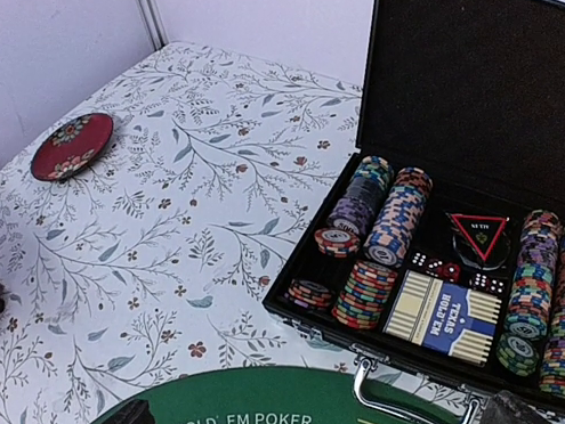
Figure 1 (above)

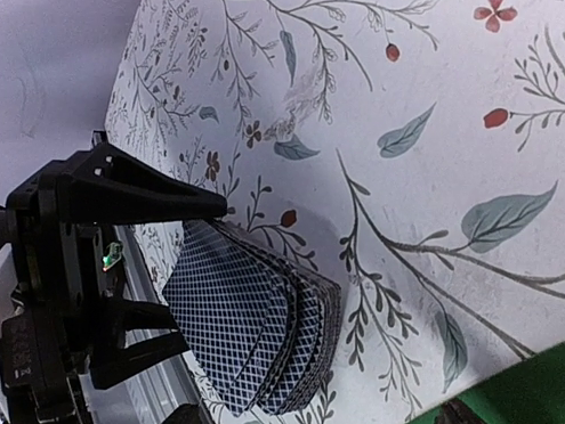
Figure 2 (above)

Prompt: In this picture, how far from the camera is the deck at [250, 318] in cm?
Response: Close to 14.8 cm.

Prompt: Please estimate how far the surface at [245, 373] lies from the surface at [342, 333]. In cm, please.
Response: Somewhere around 4.2 cm.

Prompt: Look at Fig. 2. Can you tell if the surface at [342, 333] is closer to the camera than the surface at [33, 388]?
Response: Nope

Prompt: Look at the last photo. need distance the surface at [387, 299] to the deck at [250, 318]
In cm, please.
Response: My estimate is 5.4 cm.

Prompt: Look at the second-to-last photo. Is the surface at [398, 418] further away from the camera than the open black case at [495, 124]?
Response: Nope

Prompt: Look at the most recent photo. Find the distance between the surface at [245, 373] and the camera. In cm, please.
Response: Somewhere near 14.6 cm.

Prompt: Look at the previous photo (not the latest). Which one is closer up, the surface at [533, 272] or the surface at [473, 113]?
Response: Should be the surface at [533, 272].

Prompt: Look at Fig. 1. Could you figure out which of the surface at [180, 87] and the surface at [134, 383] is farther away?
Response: The surface at [180, 87] sits farther back.

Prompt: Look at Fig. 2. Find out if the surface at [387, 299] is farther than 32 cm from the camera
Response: Nope

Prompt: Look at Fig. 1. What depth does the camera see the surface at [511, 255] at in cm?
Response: Around 32.7 cm.

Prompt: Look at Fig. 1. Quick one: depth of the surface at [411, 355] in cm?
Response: It's about 27.4 cm away.

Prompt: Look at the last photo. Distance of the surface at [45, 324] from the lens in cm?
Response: Looks like 11.8 cm.

